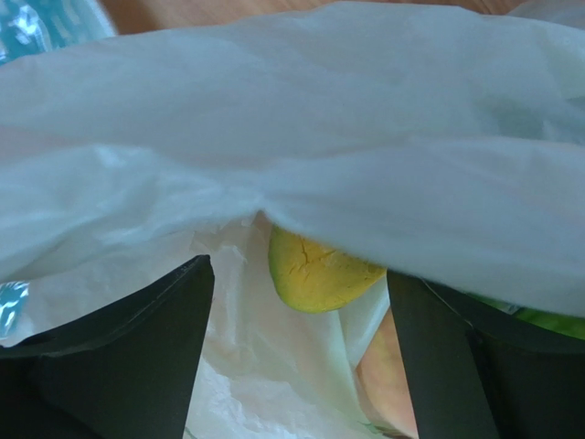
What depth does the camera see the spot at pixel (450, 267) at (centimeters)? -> 11.9
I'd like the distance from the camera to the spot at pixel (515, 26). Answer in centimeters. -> 13.5
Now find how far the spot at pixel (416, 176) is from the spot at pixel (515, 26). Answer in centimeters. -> 6.9
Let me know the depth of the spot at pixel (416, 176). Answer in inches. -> 4.7
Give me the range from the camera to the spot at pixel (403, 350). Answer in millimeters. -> 130
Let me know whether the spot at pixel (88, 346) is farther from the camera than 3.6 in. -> No.
